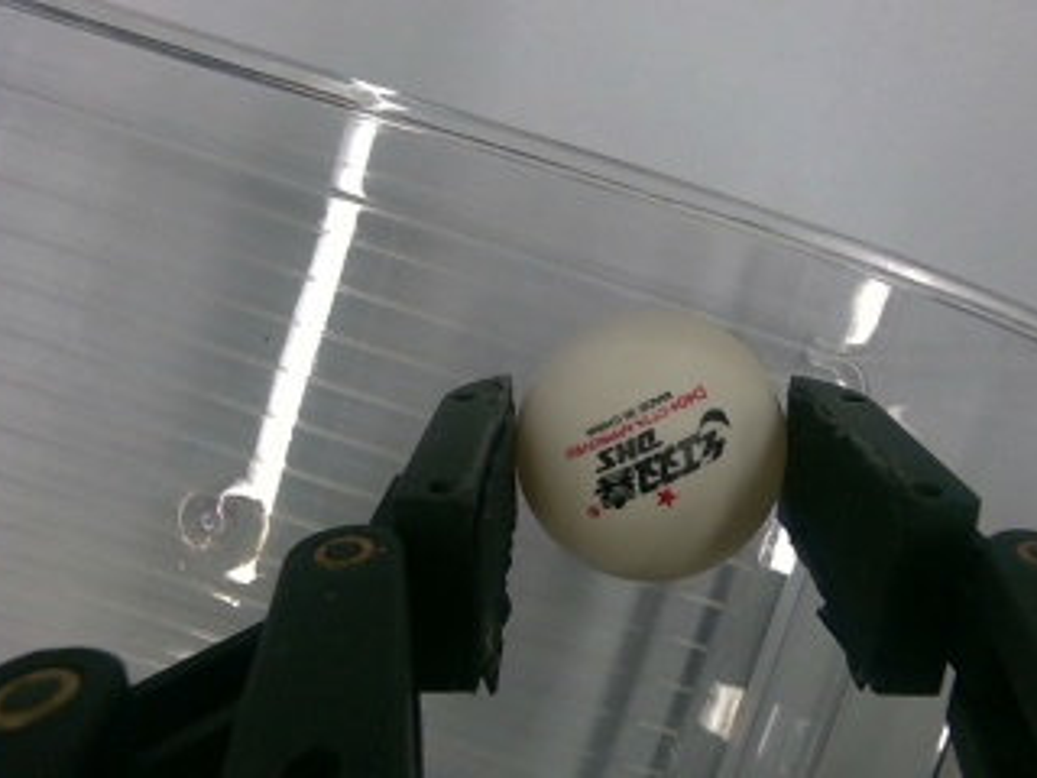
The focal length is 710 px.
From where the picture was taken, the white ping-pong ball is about 76 mm away.
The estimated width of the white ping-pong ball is 32 mm.
